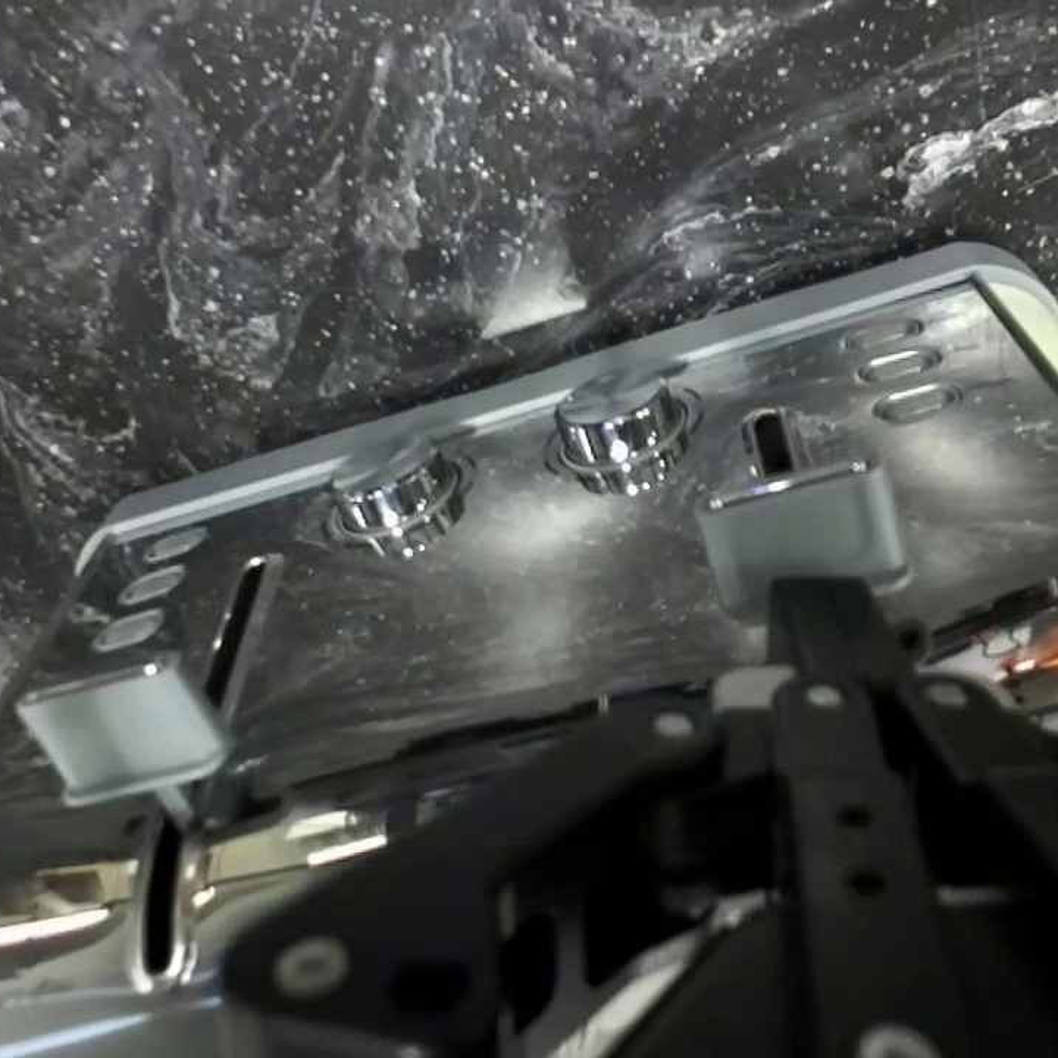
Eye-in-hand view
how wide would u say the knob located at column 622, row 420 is About 2.8 cm.
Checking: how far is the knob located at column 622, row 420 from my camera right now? 22.8 cm or so.
